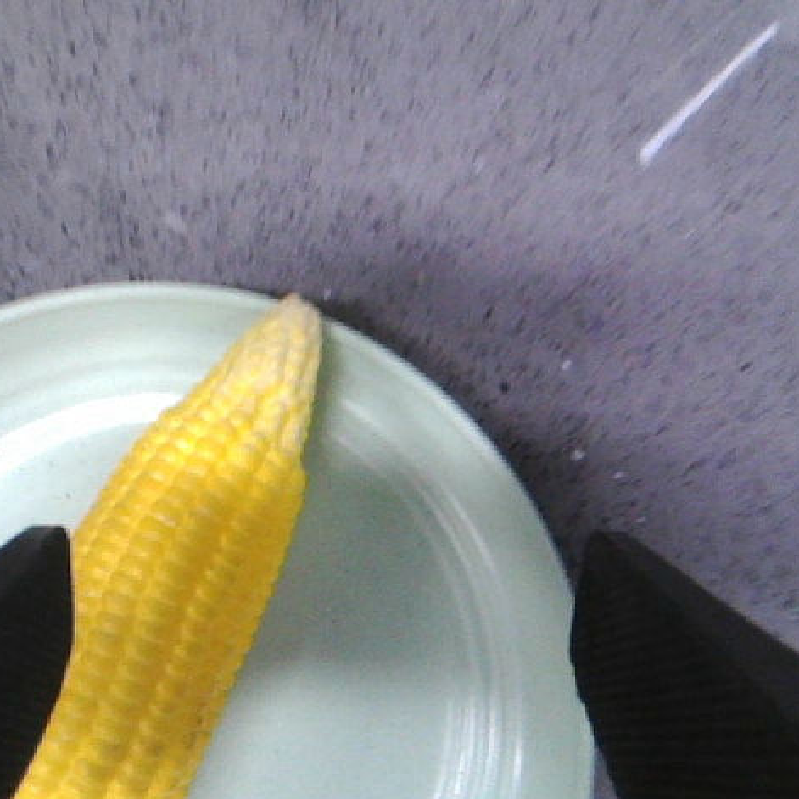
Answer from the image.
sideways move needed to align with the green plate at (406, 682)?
It comes to 1.8 centimeters to the right.
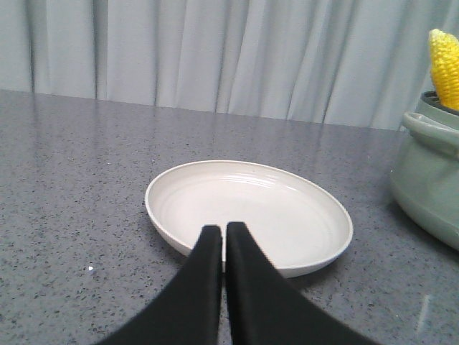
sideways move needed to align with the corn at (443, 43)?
It comes to 22.3 centimeters to the right.
